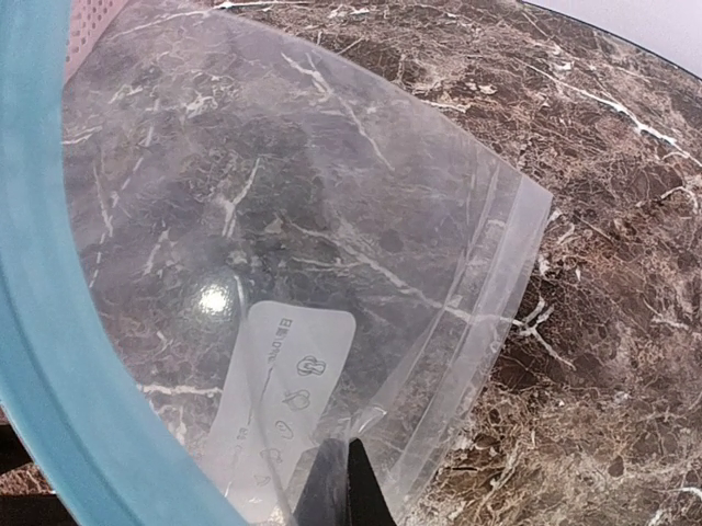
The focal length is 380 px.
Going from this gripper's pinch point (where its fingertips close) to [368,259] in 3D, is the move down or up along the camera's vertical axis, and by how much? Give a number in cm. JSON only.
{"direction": "up", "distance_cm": 5.5}

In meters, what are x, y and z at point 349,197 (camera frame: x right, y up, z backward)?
(0.006, 0.048, -0.272)

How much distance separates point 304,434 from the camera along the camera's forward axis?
0.750 ft

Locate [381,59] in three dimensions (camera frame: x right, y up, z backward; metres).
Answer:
(0.037, 0.187, -0.309)

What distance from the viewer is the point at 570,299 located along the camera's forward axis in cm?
24.0

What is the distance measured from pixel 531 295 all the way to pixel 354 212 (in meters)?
0.141

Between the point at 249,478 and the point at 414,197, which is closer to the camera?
the point at 249,478

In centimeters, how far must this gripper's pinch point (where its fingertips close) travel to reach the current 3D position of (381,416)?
14.6

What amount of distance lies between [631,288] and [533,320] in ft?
0.320

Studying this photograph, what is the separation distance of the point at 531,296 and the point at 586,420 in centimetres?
10.2

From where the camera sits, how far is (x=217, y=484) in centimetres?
22.0

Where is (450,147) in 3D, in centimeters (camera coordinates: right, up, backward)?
(8.6, 9.2, -27.9)

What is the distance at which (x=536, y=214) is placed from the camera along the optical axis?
0.850ft

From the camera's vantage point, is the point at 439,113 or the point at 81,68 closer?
the point at 439,113

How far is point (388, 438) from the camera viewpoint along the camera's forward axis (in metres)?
0.225

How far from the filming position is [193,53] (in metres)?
0.332

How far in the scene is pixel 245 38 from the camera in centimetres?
33.1

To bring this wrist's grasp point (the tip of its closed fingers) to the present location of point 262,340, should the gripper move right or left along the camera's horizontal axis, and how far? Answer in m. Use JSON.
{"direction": "left", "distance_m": 0.053}

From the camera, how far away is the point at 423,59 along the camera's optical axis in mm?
307

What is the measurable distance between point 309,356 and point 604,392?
21.8 cm

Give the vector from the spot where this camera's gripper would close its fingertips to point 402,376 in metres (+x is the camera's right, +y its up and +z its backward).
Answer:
(0.039, -0.021, -0.142)

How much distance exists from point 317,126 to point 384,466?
10.16 inches

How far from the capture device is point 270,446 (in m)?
0.227

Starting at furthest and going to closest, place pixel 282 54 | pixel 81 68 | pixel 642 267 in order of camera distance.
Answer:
pixel 81 68, pixel 282 54, pixel 642 267

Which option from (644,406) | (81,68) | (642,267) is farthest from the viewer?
(81,68)

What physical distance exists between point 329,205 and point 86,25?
0.415 metres

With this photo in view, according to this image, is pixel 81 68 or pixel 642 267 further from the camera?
pixel 81 68
